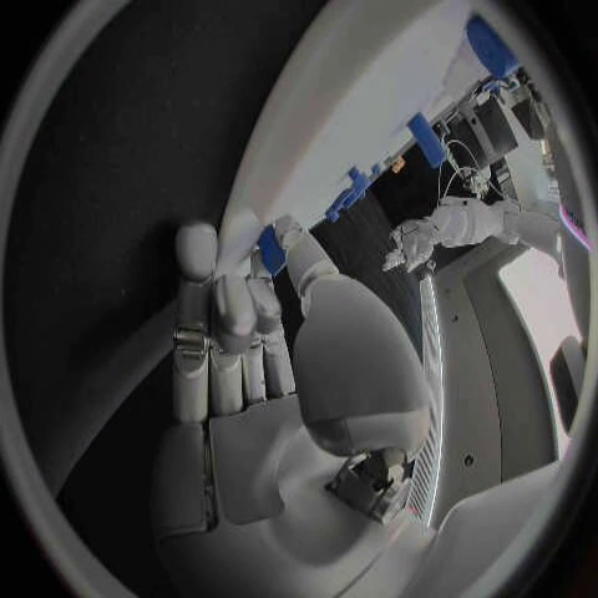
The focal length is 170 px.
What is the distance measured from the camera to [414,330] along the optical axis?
1782mm

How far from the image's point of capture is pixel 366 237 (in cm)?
156.5

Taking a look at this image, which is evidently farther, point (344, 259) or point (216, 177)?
point (344, 259)

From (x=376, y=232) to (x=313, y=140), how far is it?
207.8 centimetres

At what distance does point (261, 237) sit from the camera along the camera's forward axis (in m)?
0.116

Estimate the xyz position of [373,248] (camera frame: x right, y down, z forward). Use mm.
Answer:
(805, -408, 1579)

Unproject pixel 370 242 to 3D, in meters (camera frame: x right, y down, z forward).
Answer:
(0.785, -0.462, 1.590)

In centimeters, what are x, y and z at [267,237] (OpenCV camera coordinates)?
(-1.9, -3.4, 11.3)

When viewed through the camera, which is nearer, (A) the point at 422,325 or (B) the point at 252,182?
(B) the point at 252,182

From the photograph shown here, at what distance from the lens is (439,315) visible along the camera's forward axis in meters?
1.929

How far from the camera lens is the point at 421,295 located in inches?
94.39

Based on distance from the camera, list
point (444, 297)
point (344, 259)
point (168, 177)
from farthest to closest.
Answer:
point (444, 297), point (344, 259), point (168, 177)

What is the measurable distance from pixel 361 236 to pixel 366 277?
372mm

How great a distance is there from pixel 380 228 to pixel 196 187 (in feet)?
7.440

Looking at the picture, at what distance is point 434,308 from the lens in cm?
206.5

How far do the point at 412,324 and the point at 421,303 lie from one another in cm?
82.3

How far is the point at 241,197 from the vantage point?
2.50 inches

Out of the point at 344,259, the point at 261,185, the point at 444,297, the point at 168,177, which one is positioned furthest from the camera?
the point at 444,297

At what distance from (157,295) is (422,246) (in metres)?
0.532

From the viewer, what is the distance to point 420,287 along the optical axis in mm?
2493

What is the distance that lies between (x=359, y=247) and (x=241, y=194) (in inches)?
59.19

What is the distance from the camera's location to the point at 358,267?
1295 mm

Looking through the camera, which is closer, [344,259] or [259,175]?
[259,175]
